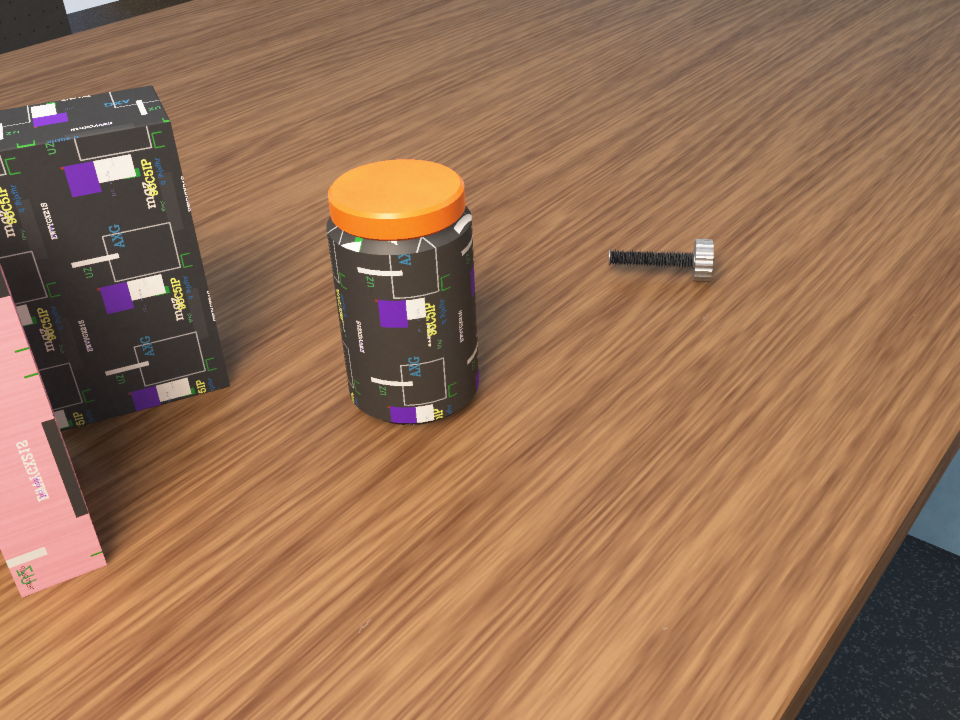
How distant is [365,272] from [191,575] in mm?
167

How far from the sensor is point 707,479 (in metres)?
0.497

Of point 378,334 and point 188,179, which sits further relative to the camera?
point 188,179

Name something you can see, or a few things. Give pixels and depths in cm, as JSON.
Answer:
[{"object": "box", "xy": [105, 256], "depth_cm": 50.8}]

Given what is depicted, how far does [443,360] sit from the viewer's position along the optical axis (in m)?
0.519

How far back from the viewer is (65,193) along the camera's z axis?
1.587 ft

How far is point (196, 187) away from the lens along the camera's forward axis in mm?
822

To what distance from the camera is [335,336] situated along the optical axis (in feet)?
2.040

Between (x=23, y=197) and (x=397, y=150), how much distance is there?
0.437m

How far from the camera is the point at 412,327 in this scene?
50.0 cm

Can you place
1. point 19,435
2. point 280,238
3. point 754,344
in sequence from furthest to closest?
point 280,238
point 754,344
point 19,435

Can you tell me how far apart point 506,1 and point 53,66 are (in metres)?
0.564

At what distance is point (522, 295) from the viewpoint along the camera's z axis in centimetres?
65.5

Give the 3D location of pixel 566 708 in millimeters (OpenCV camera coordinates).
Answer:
(35, 139, 389)

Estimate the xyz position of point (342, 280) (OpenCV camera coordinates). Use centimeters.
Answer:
(-7.1, -4.1, 50.0)

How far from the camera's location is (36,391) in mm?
402

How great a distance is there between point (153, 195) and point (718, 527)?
1.083ft

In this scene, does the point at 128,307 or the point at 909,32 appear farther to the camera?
the point at 909,32
